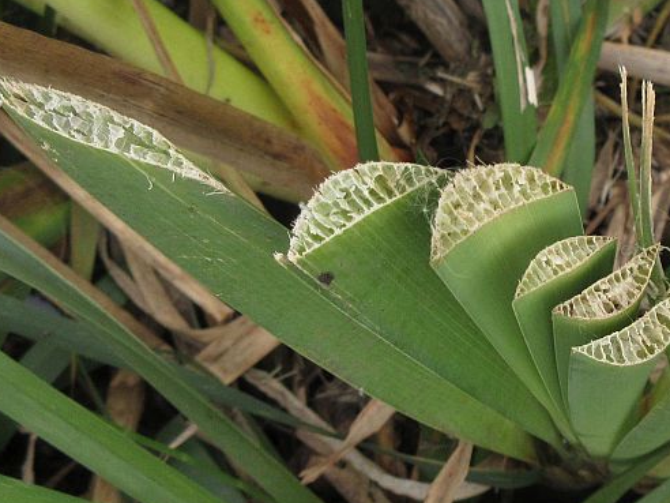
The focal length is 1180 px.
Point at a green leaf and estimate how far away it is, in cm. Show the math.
Pixel: (240, 256)
Endpoints: (0, 85), (529, 453)
Size in pixels = √((529 − 0)² + (453 − 85)²) = 644 px
Real size ≈ 17.0 cm
Distance = focal length × real size ÷ size in pixels = 1180 × 17.0 ÷ 644 = 31.1 cm
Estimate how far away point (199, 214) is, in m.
0.299
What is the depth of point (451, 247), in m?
0.268
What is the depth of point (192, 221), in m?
0.300
